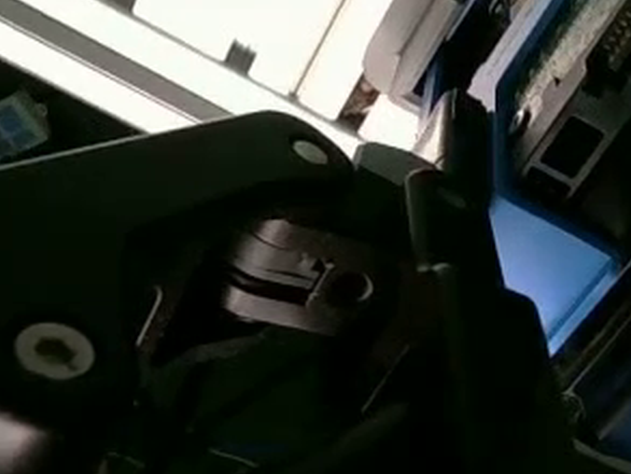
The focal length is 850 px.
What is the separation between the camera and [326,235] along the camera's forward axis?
0.350ft

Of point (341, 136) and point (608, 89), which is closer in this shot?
point (608, 89)

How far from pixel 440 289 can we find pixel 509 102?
6.5 centimetres

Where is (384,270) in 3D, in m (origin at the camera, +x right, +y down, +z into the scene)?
(0.009, 0.004, 0.110)

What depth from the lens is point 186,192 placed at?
0.097m

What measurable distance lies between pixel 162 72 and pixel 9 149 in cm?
106.4

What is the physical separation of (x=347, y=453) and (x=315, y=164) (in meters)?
0.046

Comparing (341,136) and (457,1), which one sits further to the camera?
(341,136)

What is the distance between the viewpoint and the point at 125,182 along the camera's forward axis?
0.311 feet

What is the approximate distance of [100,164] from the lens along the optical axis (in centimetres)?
9.6

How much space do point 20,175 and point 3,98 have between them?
4.060ft

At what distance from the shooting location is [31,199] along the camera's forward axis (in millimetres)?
87

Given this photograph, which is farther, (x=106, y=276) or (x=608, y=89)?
(x=608, y=89)

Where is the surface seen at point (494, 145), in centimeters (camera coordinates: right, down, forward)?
(2.9, -1.5, 13.4)

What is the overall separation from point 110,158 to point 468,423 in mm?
49

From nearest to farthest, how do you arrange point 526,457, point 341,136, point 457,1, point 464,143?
1. point 526,457
2. point 464,143
3. point 457,1
4. point 341,136

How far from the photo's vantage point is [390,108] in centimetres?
28.0

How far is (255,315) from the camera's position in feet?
0.355

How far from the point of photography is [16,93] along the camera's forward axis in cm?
124.0

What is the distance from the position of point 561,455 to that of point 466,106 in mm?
83

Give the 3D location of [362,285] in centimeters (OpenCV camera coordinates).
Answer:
(0.6, 0.6, 11.1)

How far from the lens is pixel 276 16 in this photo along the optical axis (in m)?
0.271

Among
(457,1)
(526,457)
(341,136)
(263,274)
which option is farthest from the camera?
(341,136)
